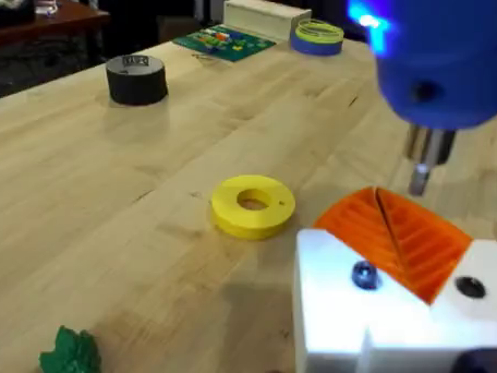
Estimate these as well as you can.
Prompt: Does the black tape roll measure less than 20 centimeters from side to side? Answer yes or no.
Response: Yes.

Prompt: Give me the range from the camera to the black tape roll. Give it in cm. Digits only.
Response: 57.5

